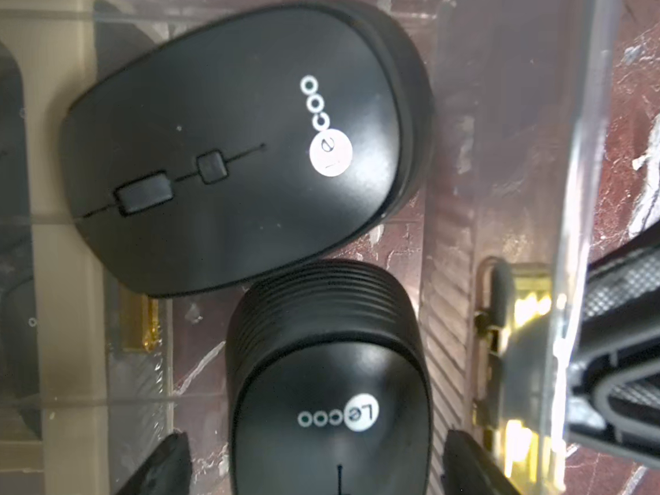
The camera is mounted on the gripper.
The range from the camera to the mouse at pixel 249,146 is 8.9cm.
